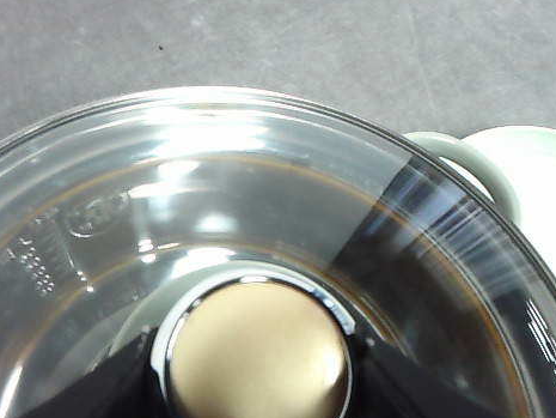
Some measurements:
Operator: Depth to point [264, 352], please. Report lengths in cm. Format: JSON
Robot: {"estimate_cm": 10.4}
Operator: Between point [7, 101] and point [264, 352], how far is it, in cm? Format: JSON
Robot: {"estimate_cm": 33.5}
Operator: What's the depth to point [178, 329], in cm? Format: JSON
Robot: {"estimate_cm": 10.8}
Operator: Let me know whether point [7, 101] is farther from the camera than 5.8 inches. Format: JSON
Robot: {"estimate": true}
